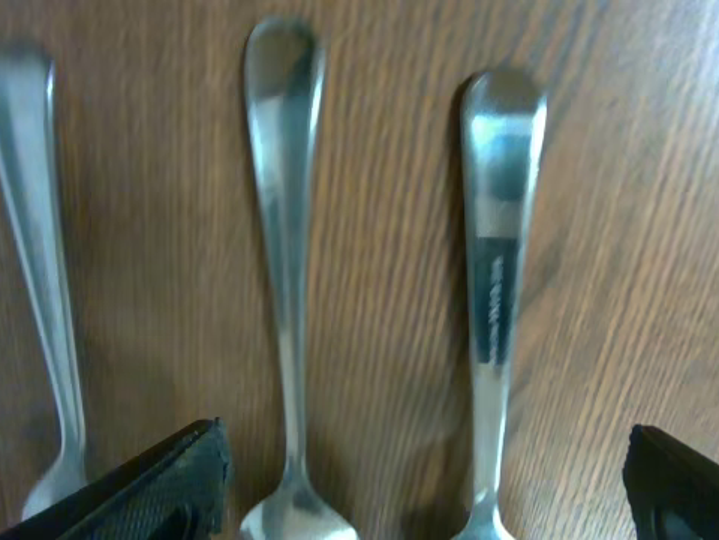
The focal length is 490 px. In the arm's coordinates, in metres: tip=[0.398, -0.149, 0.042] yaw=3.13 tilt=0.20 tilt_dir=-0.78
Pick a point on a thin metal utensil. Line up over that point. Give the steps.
Thin metal utensil: at (292, 515)
Spot straight below the gripper: (445, 343)
Offset right in the image: about -0.048 m
Offset up in the image: about -0.062 m
Image right, in the arm's axes = (cos(yaw), sin(yaw)) = (cos(3.13), sin(3.13)) = (-1.000, 0.012)
Image up, in the arm's axes = (-sin(yaw), cos(yaw)) = (-0.012, -1.000)
Move = offset right * image right + offset up * image up = -0.048 * (-1.000, 0.012) + (-0.062) * (-0.012, -1.000) = (0.049, 0.061) m
New position = tip + move = (0.398, -0.149) + (0.049, 0.061) = (0.447, -0.088) m
Length of the move = sqrt(0.049^2 + 0.061^2) = 0.078 m
Already lined up (within 0.02 m)? 0.078 >= 0.02, so no
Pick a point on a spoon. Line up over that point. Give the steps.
Spoon: at (15, 74)
Spot straight below the gripper: (445, 343)
Offset right in the image: about -0.113 m
Offset up in the image: about 0.073 m
Image right, in the arm's axes = (cos(yaw), sin(yaw)) = (cos(3.13), sin(3.13)) = (-1.000, 0.012)
Image up, in the arm's axes = (-sin(yaw), cos(yaw)) = (-0.012, -1.000)
Move = offset right * image right + offset up * image up = -0.113 * (-1.000, 0.012) + 0.073 * (-0.012, -1.000) = (0.112, -0.074) m
New position = tip + move = (0.398, -0.149) + (0.112, -0.074) = (0.510, -0.223) m
Length of the move = sqrt(0.112^2 + (-0.074)^2) = 0.134 m
Already lined up (within 0.02 m)? 0.134 >= 0.02, so no
